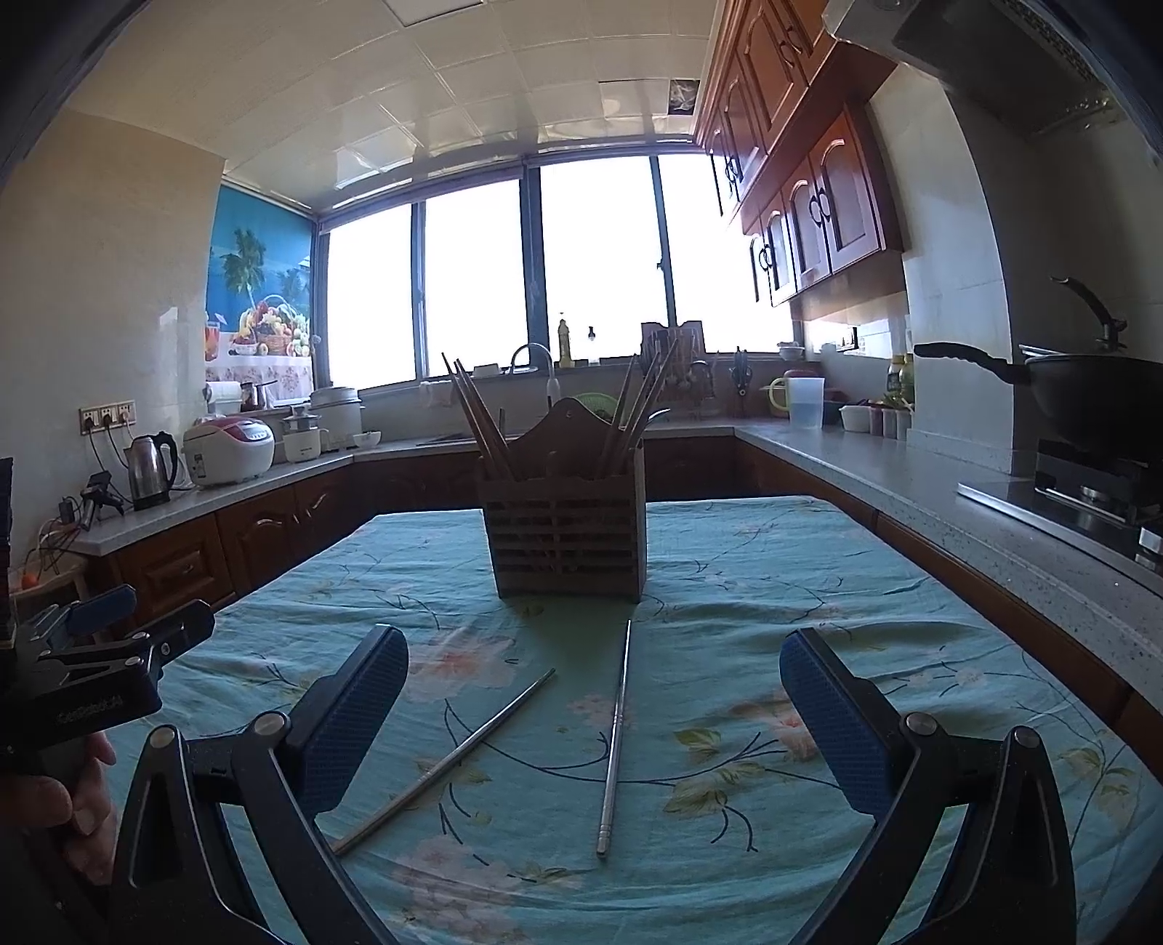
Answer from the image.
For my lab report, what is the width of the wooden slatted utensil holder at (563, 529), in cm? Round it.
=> Around 15 cm across.
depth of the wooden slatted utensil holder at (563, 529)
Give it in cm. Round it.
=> Somewhere near 40 cm.
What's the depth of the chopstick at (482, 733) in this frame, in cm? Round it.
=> The chopstick at (482, 733) sits about 23 cm away.
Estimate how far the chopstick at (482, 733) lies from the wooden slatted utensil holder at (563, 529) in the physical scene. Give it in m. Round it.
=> Roughly 0.20 m.
